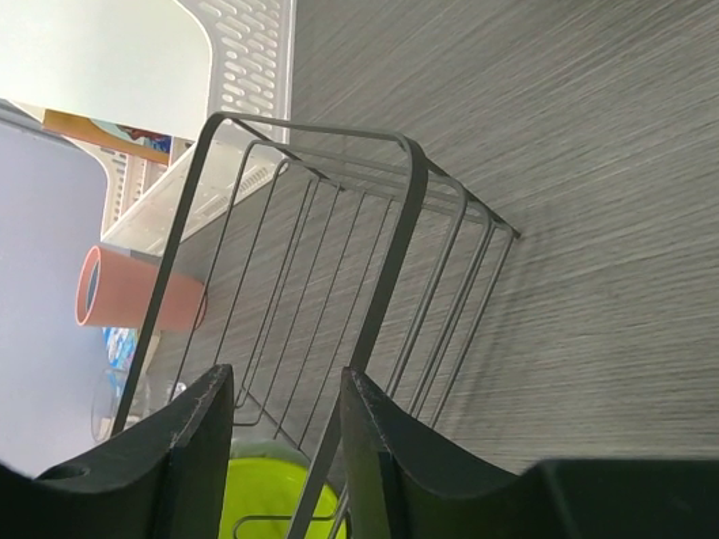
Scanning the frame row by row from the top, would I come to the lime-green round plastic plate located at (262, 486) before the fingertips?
No.
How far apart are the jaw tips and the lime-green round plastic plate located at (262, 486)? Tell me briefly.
Roughly 185 mm.
